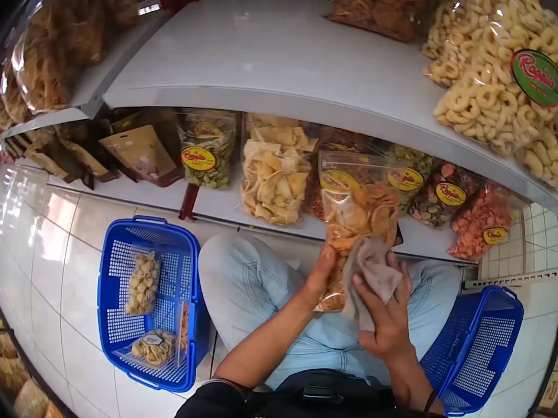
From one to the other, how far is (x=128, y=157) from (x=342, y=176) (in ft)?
1.79

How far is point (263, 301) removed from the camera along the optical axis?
39.7 cm

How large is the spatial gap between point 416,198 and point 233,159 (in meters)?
0.50

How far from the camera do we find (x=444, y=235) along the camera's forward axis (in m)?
0.55

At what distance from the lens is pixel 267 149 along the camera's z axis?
1.491 ft

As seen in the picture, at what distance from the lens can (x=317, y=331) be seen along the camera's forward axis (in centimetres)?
45.8

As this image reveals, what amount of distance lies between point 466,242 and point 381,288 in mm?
456

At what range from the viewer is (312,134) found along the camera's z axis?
0.49m

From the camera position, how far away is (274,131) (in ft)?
1.54

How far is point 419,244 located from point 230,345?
1.801ft

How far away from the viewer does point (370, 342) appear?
0.28 m

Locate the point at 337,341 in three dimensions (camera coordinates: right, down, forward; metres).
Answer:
(0.133, 0.318, 0.466)

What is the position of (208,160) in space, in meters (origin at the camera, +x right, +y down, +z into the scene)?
(-0.168, -0.114, 0.519)

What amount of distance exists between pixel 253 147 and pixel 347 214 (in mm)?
277

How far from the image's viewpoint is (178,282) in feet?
2.10

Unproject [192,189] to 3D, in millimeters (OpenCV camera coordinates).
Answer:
(-244, -54, 613)

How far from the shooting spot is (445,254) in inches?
21.34
